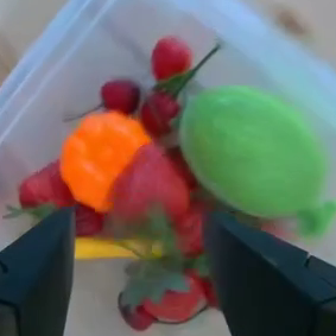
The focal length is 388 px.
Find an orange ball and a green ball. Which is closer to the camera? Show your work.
Orange ball: pixel (95, 153), depth ≈ 19.6 cm
Green ball: pixel (250, 149), depth ≈ 16.5 cm
Comparison: 16.5 < 19.6
Closer: green ball
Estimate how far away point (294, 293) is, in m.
0.064
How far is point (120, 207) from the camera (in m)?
0.195
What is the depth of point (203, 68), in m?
0.221
